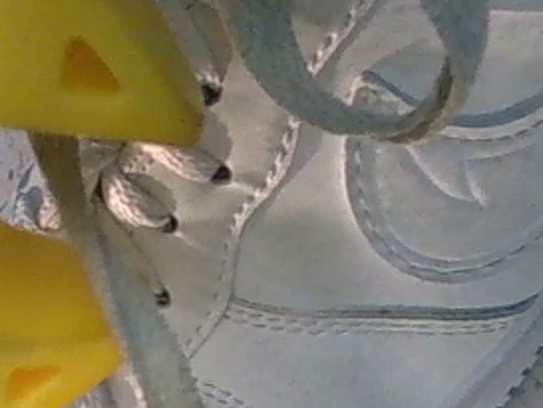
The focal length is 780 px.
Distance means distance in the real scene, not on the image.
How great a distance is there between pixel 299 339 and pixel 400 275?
19 mm

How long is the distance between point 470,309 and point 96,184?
0.194 ft

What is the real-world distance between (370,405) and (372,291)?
2.4 centimetres

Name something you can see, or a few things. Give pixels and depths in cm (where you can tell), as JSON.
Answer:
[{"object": "lace", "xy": [140, 327]}, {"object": "sneaker", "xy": [428, 247], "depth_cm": 11.4}]

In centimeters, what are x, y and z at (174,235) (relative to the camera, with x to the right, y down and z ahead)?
(-1.5, 0.5, 11.7)

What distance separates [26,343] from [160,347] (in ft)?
0.05

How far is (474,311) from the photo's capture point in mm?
122

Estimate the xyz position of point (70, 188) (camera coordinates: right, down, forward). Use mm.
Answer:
(-22, -2, 85)

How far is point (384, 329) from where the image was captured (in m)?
0.12

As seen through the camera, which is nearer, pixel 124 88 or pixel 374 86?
pixel 124 88

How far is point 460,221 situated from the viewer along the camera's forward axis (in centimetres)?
11.2

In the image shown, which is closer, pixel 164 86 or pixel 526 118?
pixel 164 86

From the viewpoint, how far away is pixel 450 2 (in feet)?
0.25

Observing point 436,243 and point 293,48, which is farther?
point 436,243

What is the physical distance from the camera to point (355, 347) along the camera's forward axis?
124 millimetres

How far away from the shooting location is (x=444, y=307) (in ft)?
0.40

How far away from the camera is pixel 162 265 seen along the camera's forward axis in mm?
119

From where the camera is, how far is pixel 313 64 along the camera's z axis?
9.4 centimetres
